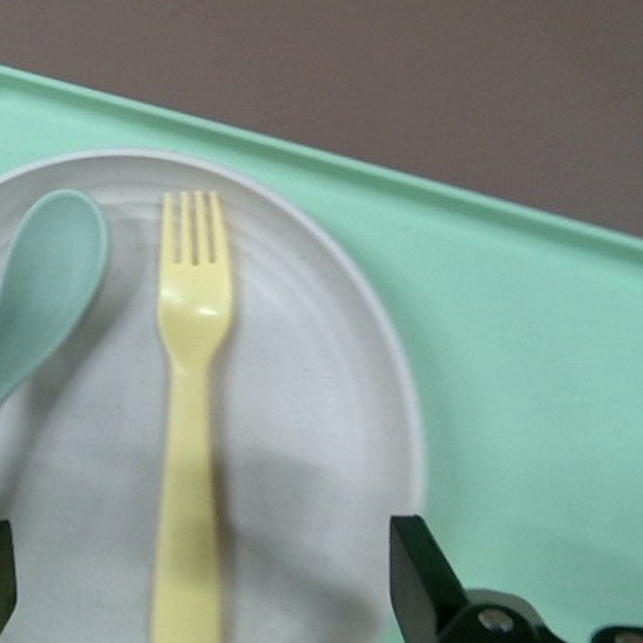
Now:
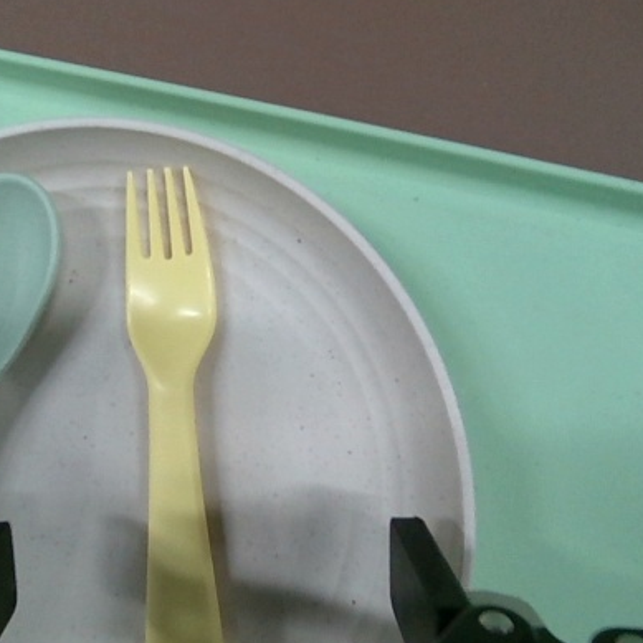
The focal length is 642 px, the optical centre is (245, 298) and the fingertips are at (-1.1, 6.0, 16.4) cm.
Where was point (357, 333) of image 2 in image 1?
[345, 337]
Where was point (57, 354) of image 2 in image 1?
[100, 337]
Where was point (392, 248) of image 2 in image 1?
[381, 269]
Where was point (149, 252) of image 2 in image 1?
[179, 258]
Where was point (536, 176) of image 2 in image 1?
[508, 216]
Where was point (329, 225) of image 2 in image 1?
[322, 248]
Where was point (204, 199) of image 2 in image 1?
[227, 218]
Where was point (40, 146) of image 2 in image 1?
[97, 167]
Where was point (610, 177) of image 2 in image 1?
[573, 221]
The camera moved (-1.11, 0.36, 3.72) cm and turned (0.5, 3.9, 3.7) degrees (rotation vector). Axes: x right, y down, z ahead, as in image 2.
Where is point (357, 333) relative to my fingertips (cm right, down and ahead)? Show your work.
Match in image 1: (345, 337)
Lens distortion: small
Corrected for the turn = (345, 337) rotated by (-0.5, -3.9, -3.7) degrees = (303, 337)
Shift in x = 303 − 357 = -54 px
Pixels from centre = 303 − 245 = 58 px
Depth = (focal length × move right − pixels from centre × move ahead) ÷ shift = (642 × (-1.11) − 58 × 3.72) ÷ (-54) = (-712.62 − 215.76) ÷ (-54) = -928.38 ÷ (-54) = 17.2 cm
Right of the camera = (x − centre x) × depth ÷ focal length = (357 − 245) × 17.2 ÷ 642 = 3.0 cm
Down from the camera = (y − centre y) × depth ÷ focal length = (333 − 298) × 17.2 ÷ 642 = 0.9 cm
From the fingertips = (right, down, depth) − fingertips = (3.0, 0.9, 17.2) − (-1.1, 6.0, 16.4) = (4.1, -5.1, 0.8) cm
Would closing now pinch that exact spot? no
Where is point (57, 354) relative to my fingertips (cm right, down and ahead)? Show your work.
Match in image 1: (100, 337)
Lens distortion: small
Corrected for the turn = (100, 337) rotated by (-0.5, -3.9, -3.7) degrees = (56, 354)
Shift in x = 56 − 57 = -1 px, too small to triangulate
Estimated depth ≈ 18.5 cm
Right of the camera = (x − centre x) × depth ÷ focal length = (57 − 245) × 18.5 ÷ 642 = -5.4 cm
Down from the camera = (y − centre y) × depth ÷ focal length = (354 − 298) × 18.5 ÷ 642 = 1.6 cm
From the fingertips = (right, down, depth) − fingertips = (-5.4, 1.6, 18.5) − (-1.1, 6.0, 16.4) = (-4.3, -4.4, 2.1) cm
Would closing now pinch that exact spot? no
